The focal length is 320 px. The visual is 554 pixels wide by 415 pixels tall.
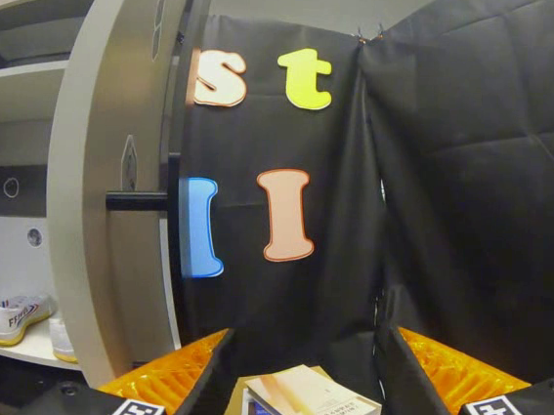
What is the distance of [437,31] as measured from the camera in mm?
712

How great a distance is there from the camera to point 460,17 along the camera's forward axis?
0.611 m

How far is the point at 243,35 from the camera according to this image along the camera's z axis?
1007 millimetres

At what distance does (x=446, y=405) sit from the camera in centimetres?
6.9

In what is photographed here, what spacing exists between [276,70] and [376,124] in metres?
0.429

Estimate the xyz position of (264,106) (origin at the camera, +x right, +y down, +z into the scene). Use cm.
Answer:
(-4.8, -38.3, 100.4)

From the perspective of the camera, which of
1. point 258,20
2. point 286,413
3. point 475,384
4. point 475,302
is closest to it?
point 475,384

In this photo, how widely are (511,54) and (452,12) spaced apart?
0.977 ft

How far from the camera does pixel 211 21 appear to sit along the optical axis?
0.976m

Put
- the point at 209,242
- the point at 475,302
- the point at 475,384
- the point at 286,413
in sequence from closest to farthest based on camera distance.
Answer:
1. the point at 475,384
2. the point at 286,413
3. the point at 475,302
4. the point at 209,242

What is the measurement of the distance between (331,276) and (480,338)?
545mm

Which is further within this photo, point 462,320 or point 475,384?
point 462,320

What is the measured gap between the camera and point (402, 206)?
934 mm

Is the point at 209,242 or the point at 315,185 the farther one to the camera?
the point at 315,185

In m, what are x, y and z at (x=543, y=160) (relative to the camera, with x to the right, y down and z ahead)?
(0.525, -0.105, 0.445)

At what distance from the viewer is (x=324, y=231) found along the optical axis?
103.6 centimetres

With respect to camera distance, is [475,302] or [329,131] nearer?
[475,302]

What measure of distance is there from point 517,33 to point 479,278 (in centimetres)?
69.9

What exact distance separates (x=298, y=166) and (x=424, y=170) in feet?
1.337

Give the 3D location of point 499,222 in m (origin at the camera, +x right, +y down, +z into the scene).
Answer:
(0.490, 0.040, 0.564)

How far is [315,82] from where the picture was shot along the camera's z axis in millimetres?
1074

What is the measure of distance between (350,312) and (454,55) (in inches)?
39.22

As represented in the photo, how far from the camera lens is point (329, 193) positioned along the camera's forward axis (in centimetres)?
105.3
